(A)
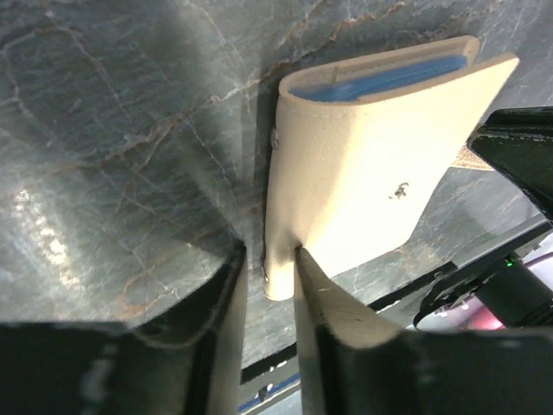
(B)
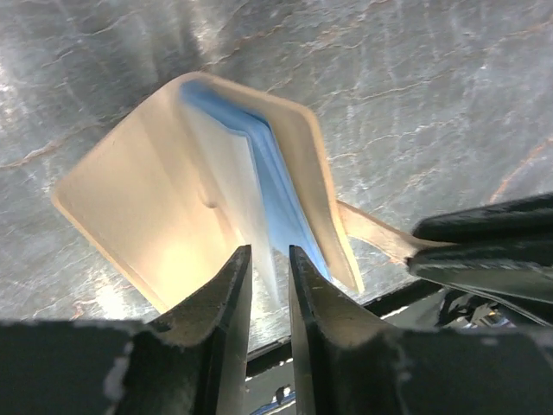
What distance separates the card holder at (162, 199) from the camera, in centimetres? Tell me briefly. Roughly 18.3 cm.
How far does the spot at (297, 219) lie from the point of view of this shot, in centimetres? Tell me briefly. Approximately 14.0 cm.
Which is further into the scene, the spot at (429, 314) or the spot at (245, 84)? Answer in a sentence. The spot at (429, 314), it's more distant.
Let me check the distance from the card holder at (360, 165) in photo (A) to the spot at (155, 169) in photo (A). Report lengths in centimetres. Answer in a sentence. That's roughly 5.9 cm.
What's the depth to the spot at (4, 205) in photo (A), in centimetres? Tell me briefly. Approximately 8.4 cm.
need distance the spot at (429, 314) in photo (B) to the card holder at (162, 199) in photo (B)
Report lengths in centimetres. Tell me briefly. 32.8 cm or so.
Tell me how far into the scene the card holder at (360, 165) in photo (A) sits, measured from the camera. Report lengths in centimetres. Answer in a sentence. The depth is 11.3 cm.
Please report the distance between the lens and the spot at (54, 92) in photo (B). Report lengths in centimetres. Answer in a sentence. The spot at (54, 92) in photo (B) sits about 14.8 cm away.
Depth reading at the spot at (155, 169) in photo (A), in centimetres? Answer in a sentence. It's about 9.9 cm away.
